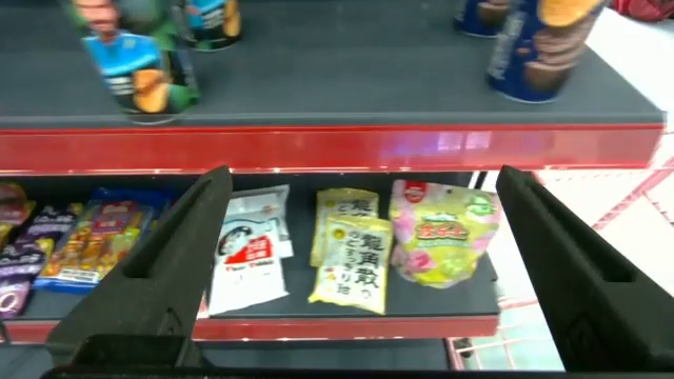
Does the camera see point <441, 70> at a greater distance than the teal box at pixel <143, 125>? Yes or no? Not in the image
distance from point <610, 74> to point <512, 141>? Approx. 5.3 inches
From this vantage point, how far off is the blue can at pixel <537, 47>? Approx. 10.8 inches
